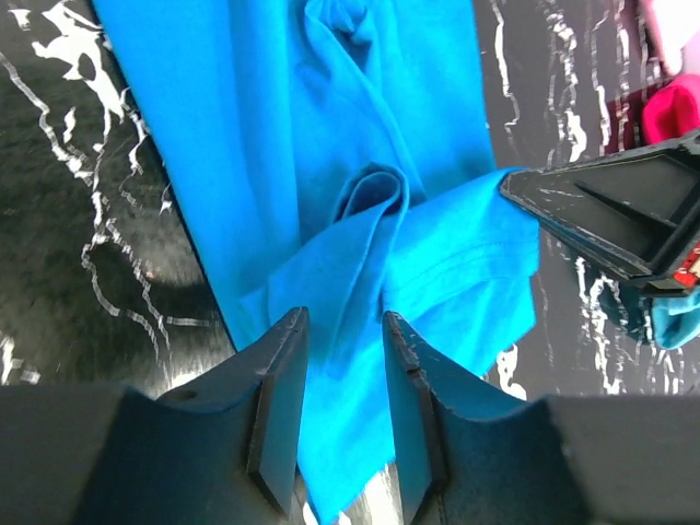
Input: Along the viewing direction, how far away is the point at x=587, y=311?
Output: 38.0 centimetres, roughly.
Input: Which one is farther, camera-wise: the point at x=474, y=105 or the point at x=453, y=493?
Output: My answer is the point at x=474, y=105.
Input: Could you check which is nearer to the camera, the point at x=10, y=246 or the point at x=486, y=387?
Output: It looks like the point at x=486, y=387 is nearer.
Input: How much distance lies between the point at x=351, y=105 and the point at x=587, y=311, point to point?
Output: Straight line: 29.9 centimetres.
